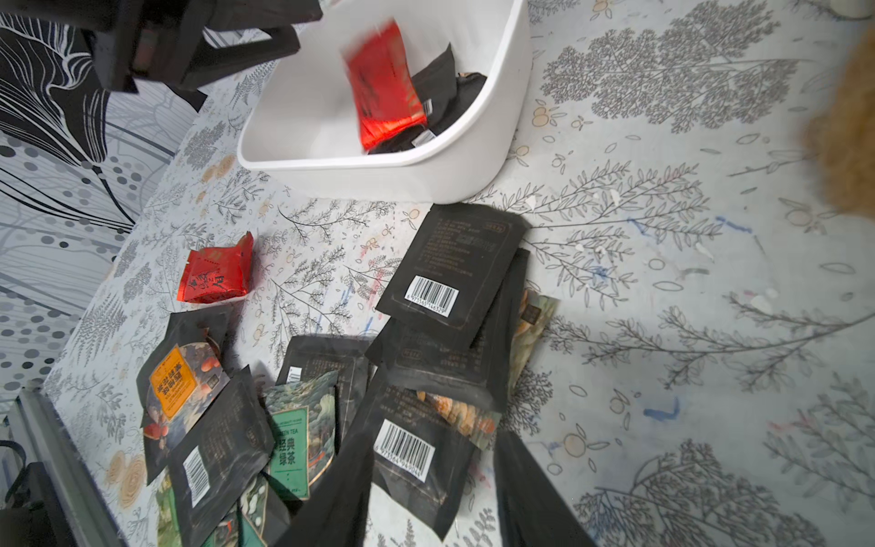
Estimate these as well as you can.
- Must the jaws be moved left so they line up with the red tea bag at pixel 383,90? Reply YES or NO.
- YES
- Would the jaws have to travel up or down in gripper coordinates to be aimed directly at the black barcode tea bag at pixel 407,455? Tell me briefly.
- It's down.
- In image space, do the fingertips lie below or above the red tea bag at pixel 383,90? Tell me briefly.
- In the picture, the fingertips are below the red tea bag at pixel 383,90.
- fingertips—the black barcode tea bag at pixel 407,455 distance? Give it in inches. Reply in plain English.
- Around 3.2 in to the black barcode tea bag at pixel 407,455.
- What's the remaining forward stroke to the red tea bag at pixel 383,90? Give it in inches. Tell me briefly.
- It's 9.4 in.
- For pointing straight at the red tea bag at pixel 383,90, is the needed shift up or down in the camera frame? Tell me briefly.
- Move the hand up.
